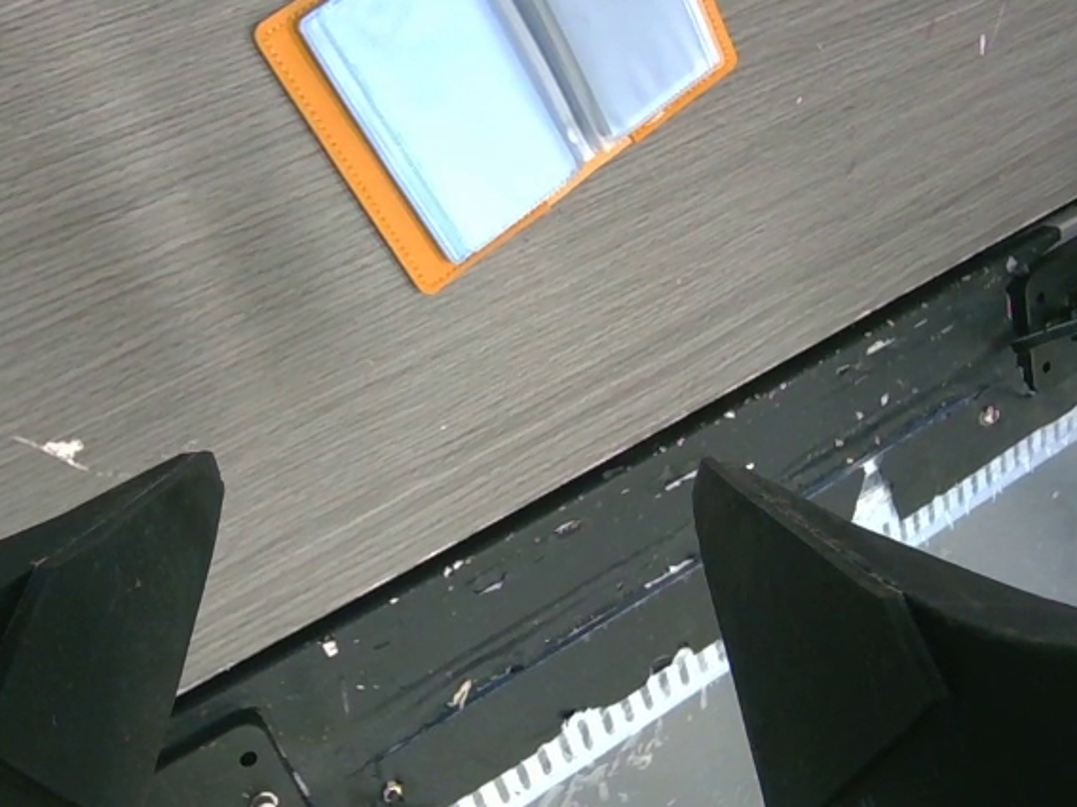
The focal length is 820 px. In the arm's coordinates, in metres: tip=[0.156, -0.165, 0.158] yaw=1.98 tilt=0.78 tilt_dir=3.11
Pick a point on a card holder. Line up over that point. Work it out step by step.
Card holder: pixel (460, 139)
Going straight down, the gripper lands at: (290, 351)
Error right in the picture ≈ 0.058 m
Error up in the picture ≈ 0.072 m
Picture right, in the arm's axes = (cos(yaw), sin(yaw)) = (cos(1.98), sin(1.98)) = (-0.398, 0.917)
Picture up, in the arm's axes = (-sin(yaw), cos(yaw)) = (-0.917, -0.398)
Move = error right × picture right + error up × picture up = 0.058 × (-0.398, 0.917) + 0.072 × (-0.917, -0.398) = (-0.089, 0.025) m
New position = tip + move = (0.156, -0.165) + (-0.089, 0.025) = (0.067, -0.140) m
Distance to move = √((-0.089)² + 0.025²) = 0.092 m
Lined up already (within 0.02 m)? 0.092 ≥ 0.02, so no
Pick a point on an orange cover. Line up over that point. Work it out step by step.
Orange cover: pixel (342, 139)
Going straight down, the gripper lands at: (290, 351)
Error right in the picture ≈ 0.019 m
Error up in the picture ≈ 0.070 m
Picture right, in the arm's axes = (cos(yaw), sin(yaw)) = (cos(1.98), sin(1.98)) = (-0.398, 0.917)
Picture up, in the arm's axes = (-sin(yaw), cos(yaw)) = (-0.917, -0.398)
Move = error right × picture right + error up × picture up = 0.019 × (-0.398, 0.917) + 0.070 × (-0.917, -0.398) = (-0.072, -0.010) m
New position = tip + move = (0.156, -0.165) + (-0.072, -0.010) = (0.084, -0.175) m
Distance to move = √((-0.072)² + (-0.010)²) = 0.073 m
Lined up already (within 0.02 m)? 0.073 ≥ 0.02, so no
